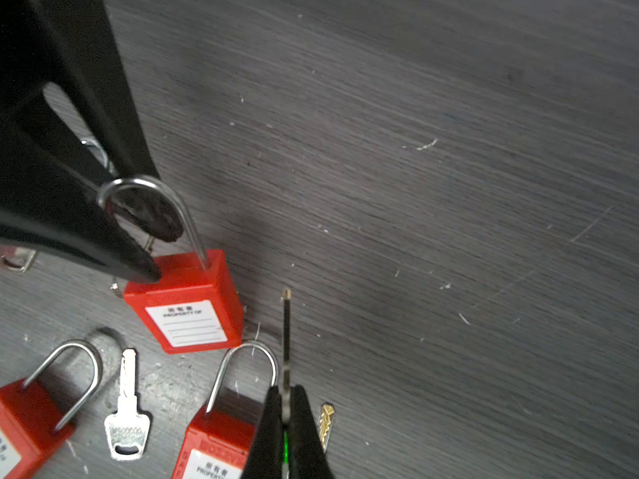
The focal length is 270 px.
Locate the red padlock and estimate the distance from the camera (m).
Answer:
(189,305), 0.104 m

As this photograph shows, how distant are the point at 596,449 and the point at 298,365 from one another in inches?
6.04

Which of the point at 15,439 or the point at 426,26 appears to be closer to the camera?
the point at 15,439

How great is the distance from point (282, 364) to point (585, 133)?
0.202 metres

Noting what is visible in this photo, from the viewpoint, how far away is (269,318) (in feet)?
0.478

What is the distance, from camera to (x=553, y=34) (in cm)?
17.3

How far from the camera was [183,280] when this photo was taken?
0.101 meters

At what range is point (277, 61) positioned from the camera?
6.25 inches

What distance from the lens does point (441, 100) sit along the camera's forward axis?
165 millimetres

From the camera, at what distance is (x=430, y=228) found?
0.518 ft

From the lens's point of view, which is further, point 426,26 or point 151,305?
point 426,26

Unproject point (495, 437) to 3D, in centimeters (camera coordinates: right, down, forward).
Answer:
(8.8, 9.5, 15.1)

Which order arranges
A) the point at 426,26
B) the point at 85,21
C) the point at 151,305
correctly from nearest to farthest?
1. the point at 85,21
2. the point at 151,305
3. the point at 426,26

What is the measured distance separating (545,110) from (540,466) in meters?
0.174

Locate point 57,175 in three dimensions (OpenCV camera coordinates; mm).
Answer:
(-63, -15, 59)

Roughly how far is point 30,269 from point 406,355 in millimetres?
214

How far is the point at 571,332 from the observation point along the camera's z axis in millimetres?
159

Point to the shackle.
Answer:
(149,187)

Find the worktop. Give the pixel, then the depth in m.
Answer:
(462, 208), 0.160 m

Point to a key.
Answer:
(286, 334)

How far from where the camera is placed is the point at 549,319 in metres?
0.159
